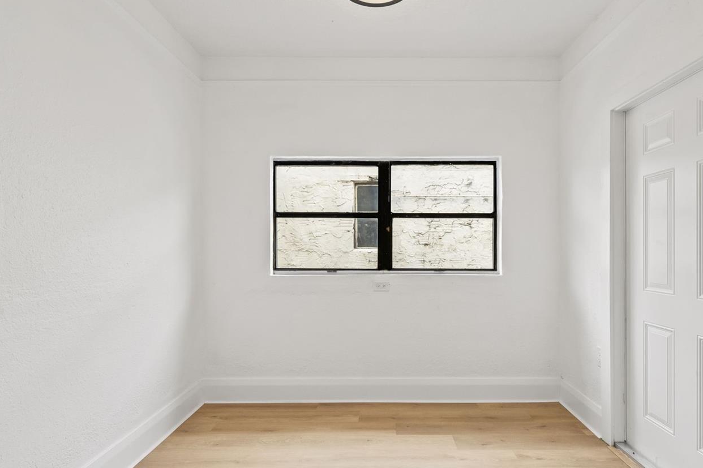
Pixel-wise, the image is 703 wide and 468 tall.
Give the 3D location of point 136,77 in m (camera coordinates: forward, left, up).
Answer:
(2.76, 1.25, 0.91)

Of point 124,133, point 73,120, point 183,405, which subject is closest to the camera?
point 73,120

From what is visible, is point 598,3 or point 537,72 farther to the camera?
point 537,72

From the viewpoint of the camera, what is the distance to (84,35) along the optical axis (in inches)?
90.8

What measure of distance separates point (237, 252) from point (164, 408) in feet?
4.09

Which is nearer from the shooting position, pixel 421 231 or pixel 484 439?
pixel 484 439

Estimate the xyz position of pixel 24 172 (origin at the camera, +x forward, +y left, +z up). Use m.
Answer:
(1.91, 1.31, 0.24)

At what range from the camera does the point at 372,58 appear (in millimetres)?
3620

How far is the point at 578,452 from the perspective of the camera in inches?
100

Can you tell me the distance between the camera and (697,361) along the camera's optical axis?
79.5 inches

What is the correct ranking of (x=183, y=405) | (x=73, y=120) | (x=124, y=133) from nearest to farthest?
1. (x=73, y=120)
2. (x=124, y=133)
3. (x=183, y=405)

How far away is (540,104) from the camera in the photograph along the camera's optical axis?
11.6 feet

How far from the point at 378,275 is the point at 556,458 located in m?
1.78

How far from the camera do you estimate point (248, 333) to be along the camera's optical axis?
364 cm

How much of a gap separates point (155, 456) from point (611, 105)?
350 centimetres

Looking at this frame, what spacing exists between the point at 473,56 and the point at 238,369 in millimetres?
3136

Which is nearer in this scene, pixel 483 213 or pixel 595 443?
pixel 595 443

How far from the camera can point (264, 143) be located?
145 inches

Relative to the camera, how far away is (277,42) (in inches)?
134

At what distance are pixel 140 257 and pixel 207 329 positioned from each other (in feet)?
3.66

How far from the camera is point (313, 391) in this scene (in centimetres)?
358

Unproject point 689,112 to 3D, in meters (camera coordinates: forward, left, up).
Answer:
(2.11, -1.67, 0.60)

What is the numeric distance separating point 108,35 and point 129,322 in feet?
5.11
